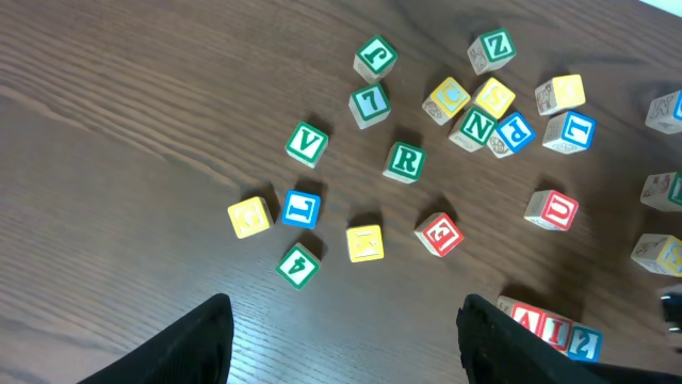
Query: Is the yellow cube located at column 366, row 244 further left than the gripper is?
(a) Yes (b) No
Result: b
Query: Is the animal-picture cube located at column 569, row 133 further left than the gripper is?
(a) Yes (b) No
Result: b
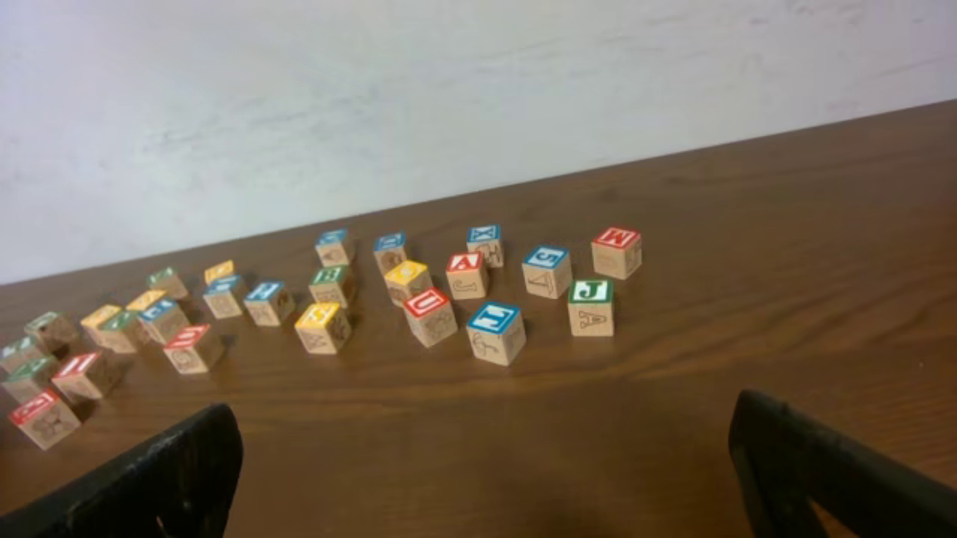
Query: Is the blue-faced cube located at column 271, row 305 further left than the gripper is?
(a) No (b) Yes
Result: b
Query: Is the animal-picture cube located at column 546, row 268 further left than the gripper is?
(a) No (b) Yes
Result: a
